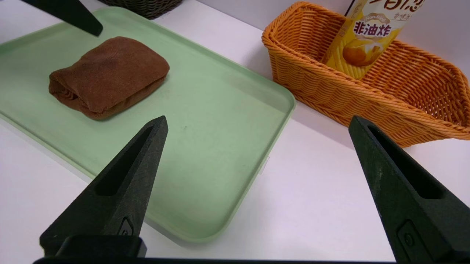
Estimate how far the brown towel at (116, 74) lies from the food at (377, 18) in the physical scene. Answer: Roughly 31.5cm in a straight line.
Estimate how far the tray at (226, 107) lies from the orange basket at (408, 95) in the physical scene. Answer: Roughly 32.7cm in a straight line.
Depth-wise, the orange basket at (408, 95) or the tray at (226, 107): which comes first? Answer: The tray is in front.
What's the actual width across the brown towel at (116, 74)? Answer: About 8.4cm.
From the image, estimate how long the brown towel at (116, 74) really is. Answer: It measures roughly 12.5cm.
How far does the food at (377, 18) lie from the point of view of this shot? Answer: About 28.4cm from the camera.
